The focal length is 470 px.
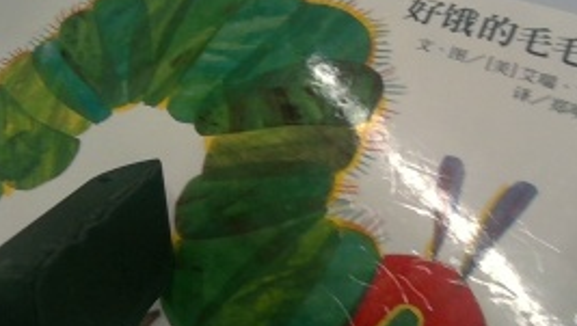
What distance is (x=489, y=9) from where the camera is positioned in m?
0.11

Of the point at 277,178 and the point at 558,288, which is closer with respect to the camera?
the point at 558,288

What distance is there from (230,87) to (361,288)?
5.8cm

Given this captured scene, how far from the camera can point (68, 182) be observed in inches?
4.62

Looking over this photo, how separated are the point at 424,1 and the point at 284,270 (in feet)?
0.24

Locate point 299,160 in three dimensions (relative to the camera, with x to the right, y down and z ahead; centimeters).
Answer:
(0.3, -0.1, 10.4)

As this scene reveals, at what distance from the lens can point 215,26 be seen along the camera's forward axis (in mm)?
126

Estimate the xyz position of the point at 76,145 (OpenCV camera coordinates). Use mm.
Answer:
(-51, -4, 121)

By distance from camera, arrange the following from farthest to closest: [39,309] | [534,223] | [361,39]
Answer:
[361,39], [534,223], [39,309]

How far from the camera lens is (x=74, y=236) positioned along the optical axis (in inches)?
2.67

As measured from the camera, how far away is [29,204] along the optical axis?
11.7 cm

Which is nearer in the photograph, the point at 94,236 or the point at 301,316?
the point at 94,236

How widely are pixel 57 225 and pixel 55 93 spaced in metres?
0.07

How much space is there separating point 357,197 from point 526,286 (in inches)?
1.44

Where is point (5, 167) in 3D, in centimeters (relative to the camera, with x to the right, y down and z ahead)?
(-6.8, 0.1, 12.4)

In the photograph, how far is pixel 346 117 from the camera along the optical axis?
0.11 meters

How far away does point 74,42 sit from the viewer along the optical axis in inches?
5.37

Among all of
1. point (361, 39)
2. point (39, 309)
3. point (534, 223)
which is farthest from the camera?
point (361, 39)

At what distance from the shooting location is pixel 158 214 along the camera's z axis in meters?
0.09

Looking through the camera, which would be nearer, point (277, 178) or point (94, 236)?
point (94, 236)

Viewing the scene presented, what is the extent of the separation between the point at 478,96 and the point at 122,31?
0.10 metres

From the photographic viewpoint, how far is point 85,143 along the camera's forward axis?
121 mm
